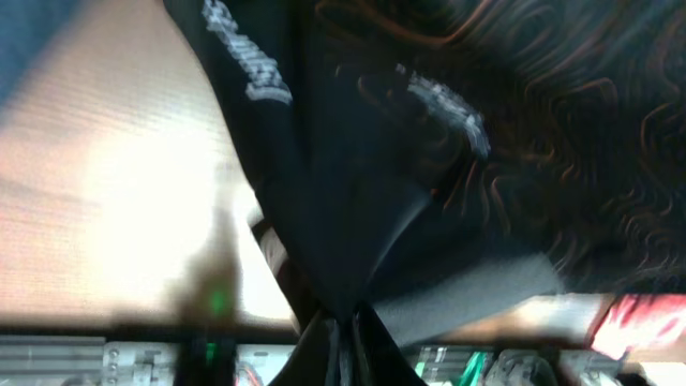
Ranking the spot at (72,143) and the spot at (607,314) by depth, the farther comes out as the spot at (607,314).
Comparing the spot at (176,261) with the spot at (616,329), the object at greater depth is the spot at (616,329).
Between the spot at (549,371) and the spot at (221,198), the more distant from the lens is the spot at (549,371).
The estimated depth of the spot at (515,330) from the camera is 53.0 centimeters.
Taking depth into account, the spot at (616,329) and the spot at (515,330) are 19.2 centimeters apart.
